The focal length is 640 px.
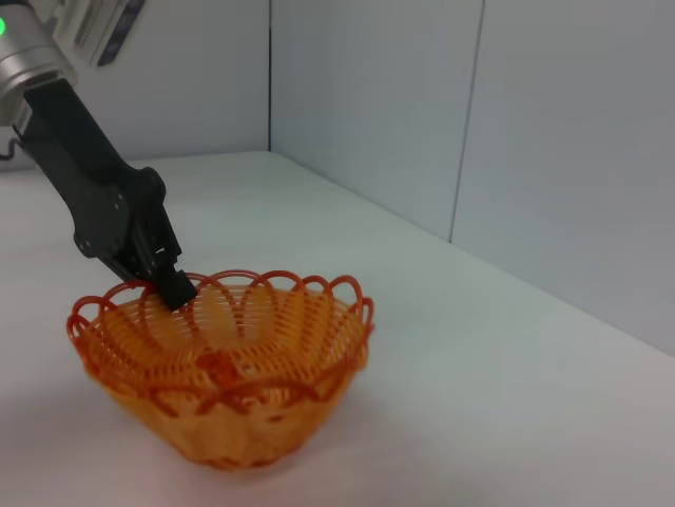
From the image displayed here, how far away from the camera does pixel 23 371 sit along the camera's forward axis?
38.6 cm

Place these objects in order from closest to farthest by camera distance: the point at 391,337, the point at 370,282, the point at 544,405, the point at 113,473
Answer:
1. the point at 113,473
2. the point at 544,405
3. the point at 391,337
4. the point at 370,282

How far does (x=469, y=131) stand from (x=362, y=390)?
28.2 cm

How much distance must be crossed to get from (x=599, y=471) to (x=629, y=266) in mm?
176

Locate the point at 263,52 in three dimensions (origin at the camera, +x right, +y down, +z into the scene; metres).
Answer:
(-0.110, -0.273, 0.866)

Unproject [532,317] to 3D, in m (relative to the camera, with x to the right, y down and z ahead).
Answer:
(0.142, 0.047, 0.486)

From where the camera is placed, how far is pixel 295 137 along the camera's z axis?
84.9cm

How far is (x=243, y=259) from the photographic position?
1.829ft

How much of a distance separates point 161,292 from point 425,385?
169 mm

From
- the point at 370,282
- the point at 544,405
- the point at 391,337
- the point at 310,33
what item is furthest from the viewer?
the point at 310,33

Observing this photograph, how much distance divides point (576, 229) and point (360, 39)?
0.332 metres

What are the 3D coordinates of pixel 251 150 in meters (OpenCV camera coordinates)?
(-0.132, -0.149, 0.911)

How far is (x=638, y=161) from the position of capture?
1.428 ft

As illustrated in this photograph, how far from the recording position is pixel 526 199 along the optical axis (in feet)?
1.722

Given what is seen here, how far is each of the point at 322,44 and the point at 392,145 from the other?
176 mm

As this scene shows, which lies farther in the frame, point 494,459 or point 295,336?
point 295,336

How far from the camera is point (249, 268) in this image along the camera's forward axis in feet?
1.768

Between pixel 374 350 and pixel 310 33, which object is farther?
pixel 310 33

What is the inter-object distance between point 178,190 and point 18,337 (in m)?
0.331

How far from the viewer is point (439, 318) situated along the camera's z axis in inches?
18.70

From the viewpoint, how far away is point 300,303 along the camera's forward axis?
1.299ft

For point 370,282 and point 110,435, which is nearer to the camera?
point 110,435

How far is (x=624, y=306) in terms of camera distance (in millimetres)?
465
